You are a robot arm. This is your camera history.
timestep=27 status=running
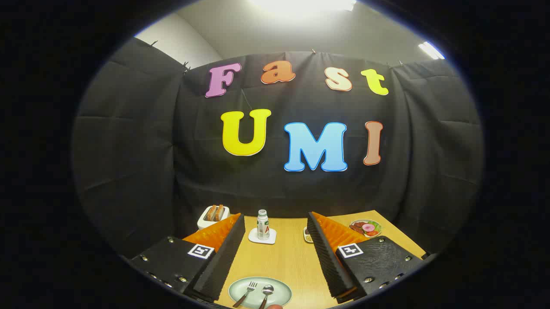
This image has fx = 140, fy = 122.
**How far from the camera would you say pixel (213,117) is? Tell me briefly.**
Around 75.7cm.

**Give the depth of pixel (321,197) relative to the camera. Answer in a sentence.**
It's roughly 74.0cm from the lens.

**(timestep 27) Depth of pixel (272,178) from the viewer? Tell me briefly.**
Maybe 74.8cm.

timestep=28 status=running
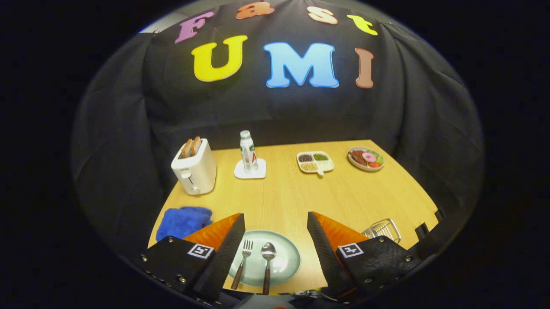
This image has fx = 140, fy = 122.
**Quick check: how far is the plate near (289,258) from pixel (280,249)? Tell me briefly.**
Estimated: 3.6cm.

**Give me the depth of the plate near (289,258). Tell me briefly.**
About 24.2cm.

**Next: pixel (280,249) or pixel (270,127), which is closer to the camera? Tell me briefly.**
Should be pixel (280,249).

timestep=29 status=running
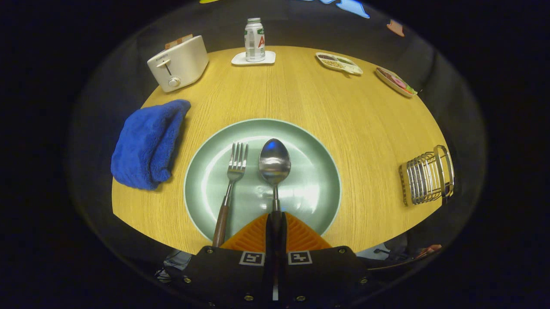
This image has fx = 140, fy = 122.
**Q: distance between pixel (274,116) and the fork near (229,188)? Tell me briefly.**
approx 16.3cm

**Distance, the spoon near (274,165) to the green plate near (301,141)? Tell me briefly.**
6.4cm or so.

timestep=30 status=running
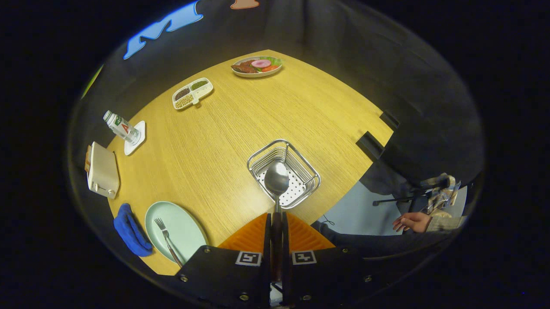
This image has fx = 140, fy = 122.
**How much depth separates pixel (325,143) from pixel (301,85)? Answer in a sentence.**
The gap is 10.9cm.

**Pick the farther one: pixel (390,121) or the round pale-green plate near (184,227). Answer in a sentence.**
I think pixel (390,121).

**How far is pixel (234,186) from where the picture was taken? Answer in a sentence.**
The camera is 28.1cm from pixel (234,186).

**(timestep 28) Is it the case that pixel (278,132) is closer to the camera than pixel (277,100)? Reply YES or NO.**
NO

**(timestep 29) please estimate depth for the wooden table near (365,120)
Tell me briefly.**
Estimated at 25.2cm.

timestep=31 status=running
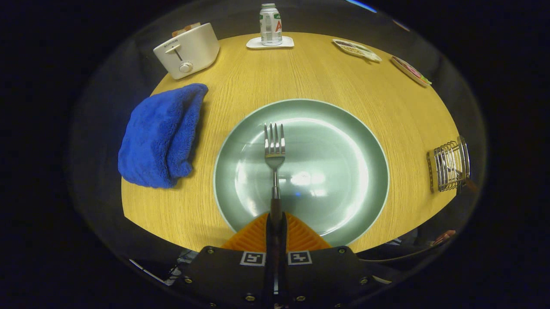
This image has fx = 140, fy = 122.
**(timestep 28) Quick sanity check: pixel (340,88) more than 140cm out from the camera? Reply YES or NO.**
NO

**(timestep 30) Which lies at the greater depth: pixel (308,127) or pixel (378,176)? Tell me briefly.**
Pixel (378,176), I'd say.

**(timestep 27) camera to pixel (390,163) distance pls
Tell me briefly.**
Close to 69.7cm.

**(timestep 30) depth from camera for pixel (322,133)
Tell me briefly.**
Somewhere near 33.8cm.

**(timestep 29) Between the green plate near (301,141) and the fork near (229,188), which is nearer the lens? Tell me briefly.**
The fork, it seems.

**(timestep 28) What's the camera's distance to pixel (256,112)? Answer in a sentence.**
That's 64.6cm.

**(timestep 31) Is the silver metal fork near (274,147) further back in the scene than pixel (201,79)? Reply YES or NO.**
NO

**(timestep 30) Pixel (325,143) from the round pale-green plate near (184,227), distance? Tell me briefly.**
Looks like 41.0cm.

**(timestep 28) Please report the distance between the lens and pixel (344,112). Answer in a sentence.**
I'd say 66.5cm.

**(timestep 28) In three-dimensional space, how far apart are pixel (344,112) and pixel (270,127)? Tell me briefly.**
Somewhere around 42.0cm.

